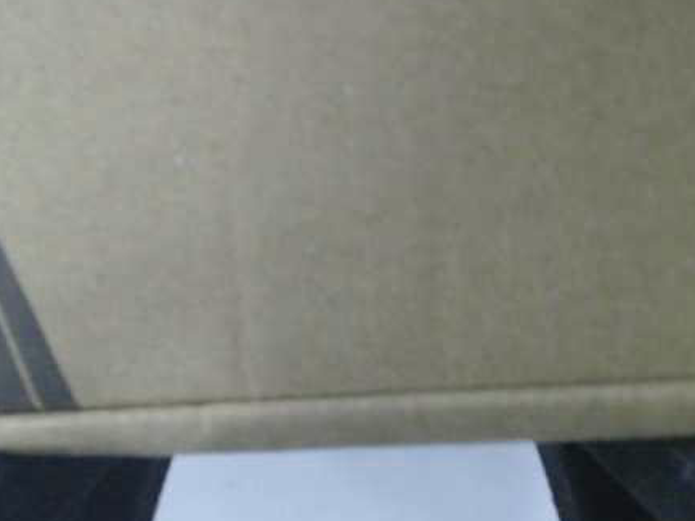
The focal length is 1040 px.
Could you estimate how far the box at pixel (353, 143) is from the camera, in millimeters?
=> Estimated at 85 mm.
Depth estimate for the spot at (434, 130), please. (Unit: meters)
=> It's roughly 0.084 m from the lens.
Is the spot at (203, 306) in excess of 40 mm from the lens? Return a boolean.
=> true
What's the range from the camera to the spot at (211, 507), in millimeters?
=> Estimated at 258 mm.
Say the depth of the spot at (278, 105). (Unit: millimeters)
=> Depth: 83 mm.
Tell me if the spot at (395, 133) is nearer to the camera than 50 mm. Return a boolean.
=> false
